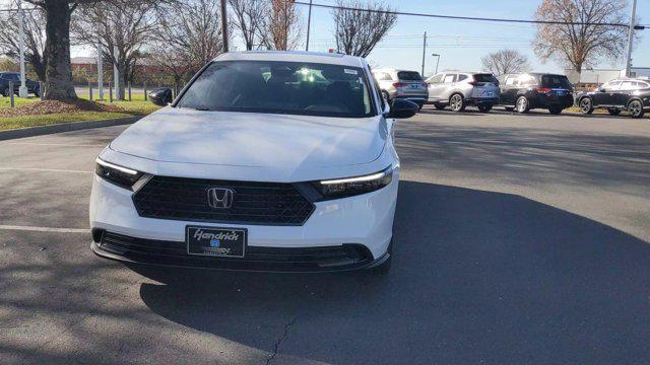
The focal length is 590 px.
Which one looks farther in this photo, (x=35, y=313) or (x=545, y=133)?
(x=545, y=133)

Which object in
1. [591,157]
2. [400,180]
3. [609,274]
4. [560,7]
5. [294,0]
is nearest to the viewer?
[609,274]

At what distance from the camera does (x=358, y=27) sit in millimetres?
55344

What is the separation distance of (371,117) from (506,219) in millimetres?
2172

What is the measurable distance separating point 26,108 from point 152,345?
54.4 ft

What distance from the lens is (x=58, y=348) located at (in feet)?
9.86

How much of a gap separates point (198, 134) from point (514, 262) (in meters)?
2.61

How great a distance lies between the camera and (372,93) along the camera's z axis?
505 centimetres

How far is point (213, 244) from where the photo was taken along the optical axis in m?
3.25

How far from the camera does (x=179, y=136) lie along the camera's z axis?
374 cm

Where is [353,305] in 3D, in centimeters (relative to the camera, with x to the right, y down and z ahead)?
(18, 77, 367)

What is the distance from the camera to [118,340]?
3.11 m

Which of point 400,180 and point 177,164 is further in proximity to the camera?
point 400,180

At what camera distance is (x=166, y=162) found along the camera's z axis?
3.36 m

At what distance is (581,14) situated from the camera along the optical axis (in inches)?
2012

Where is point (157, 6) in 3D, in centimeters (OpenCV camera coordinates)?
(-532, -561, 1883)

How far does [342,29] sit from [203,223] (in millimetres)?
54387

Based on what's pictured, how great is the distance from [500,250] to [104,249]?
311cm

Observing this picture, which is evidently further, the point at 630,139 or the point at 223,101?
the point at 630,139

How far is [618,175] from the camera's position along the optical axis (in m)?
8.88

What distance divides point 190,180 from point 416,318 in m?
1.54

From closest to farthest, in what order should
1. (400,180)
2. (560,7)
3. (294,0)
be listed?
(400,180) < (294,0) < (560,7)

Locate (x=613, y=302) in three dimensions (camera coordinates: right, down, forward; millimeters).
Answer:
(1867, 778, 3818)
